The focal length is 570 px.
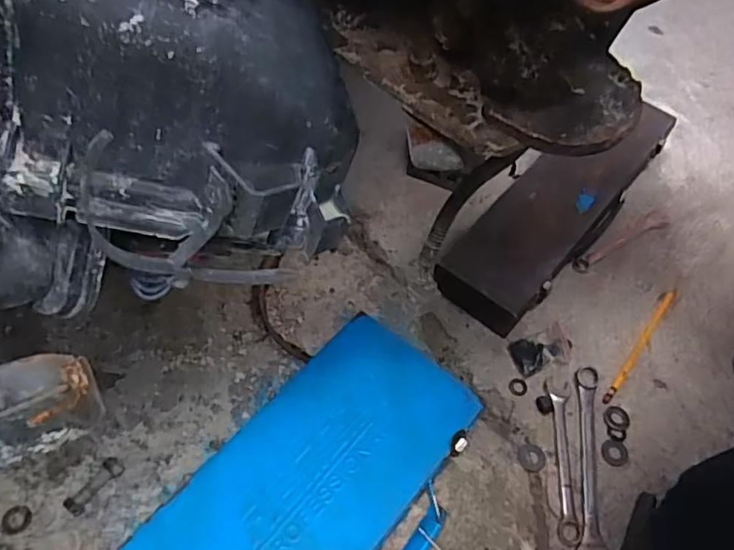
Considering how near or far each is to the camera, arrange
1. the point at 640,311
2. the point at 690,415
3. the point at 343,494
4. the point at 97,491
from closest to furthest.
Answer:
the point at 343,494
the point at 97,491
the point at 690,415
the point at 640,311

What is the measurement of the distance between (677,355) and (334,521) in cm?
43.5

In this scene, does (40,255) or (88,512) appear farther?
(88,512)

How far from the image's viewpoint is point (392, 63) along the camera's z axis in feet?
0.917

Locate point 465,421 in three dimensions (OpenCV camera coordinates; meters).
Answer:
(0.087, 0.129, 0.500)

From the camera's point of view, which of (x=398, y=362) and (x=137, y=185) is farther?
(x=398, y=362)

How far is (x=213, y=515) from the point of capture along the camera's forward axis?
1.511 ft

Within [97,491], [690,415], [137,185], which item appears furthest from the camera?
[690,415]

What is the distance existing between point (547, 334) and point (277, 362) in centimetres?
30.2

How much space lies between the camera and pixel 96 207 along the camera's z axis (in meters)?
0.242

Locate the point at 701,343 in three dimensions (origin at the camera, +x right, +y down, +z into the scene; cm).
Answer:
(38.9, 8.0, 64.8)

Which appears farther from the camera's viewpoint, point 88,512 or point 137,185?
point 88,512

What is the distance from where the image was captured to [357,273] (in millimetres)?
661

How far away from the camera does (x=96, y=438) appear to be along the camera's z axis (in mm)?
548

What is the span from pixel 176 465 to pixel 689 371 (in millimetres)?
550

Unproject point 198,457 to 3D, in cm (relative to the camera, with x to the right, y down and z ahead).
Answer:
(-15.7, 17.1, 54.0)

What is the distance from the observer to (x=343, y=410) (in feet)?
1.669

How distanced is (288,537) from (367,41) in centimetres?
36.9

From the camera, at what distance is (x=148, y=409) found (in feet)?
1.856

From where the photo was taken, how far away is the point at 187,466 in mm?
535

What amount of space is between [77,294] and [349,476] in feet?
0.952

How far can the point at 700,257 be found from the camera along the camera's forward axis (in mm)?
722

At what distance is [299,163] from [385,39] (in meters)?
0.091
